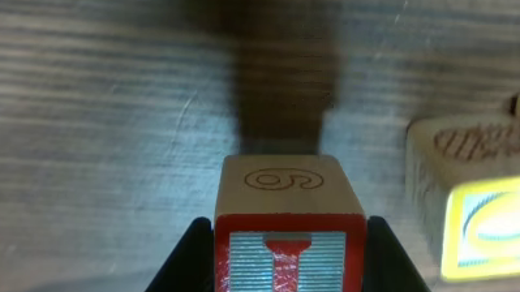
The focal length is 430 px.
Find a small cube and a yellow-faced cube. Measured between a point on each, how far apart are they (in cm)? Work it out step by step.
Small cube: at (289, 231), depth ≈ 7.7 cm
Yellow-faced cube: at (486, 179), depth ≈ 9.7 cm
Difference across the image ≈ 4.6 cm
Depth difference = 9.7 − 7.7 = 2.0 cm
Distance = √(difference across the image² + depth difference²) = √(4.6² + 2.0²) = 5.0 cm
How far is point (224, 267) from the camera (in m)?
0.078
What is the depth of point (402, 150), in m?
0.126
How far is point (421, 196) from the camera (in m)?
0.116
